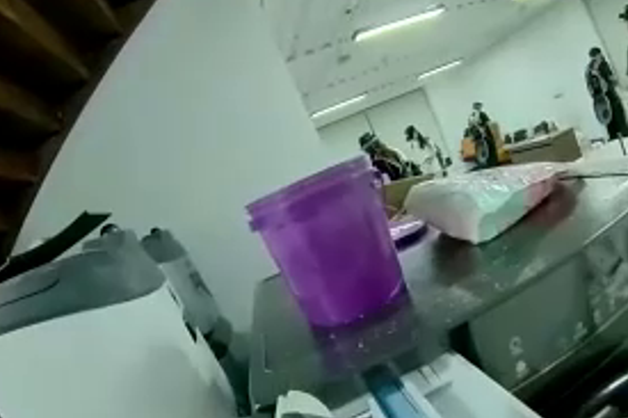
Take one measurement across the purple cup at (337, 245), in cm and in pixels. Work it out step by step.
Physical size ≈ 13.0 cm
Edge pixels: (282, 270), (387, 224)
Size in the image = sqrt((387 - 282)^2 + (270 - 224)^2) = 115 px
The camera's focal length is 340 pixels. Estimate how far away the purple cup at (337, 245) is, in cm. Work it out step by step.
Distance = focal length * physical size / size in the image = 340 * 13.0 / 115 = 38.4 cm
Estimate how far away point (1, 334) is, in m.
0.365
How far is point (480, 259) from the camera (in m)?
0.375
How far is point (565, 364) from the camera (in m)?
0.276
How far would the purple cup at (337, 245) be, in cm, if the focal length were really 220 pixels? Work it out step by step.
Distance = focal length * physical size / size in the image = 220 * 13.0 / 115 = 24.9 cm
